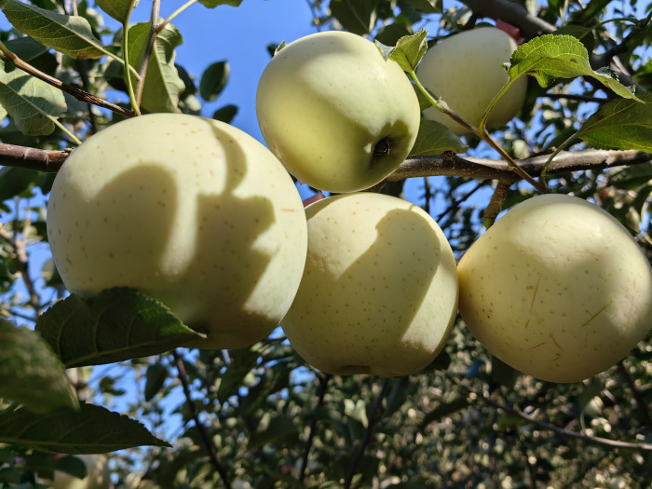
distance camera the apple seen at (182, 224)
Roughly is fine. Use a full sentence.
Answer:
Looking through the camera, the apple seen at (182, 224) is about 0.25 m away.
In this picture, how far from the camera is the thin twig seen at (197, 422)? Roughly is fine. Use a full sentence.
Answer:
In this image, the depth of the thin twig seen at (197, 422) is roughly 0.65 m.
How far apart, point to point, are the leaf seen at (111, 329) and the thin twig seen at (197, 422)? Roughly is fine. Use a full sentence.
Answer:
The straight-line distance between the leaf seen at (111, 329) and the thin twig seen at (197, 422) is 0.42 m.
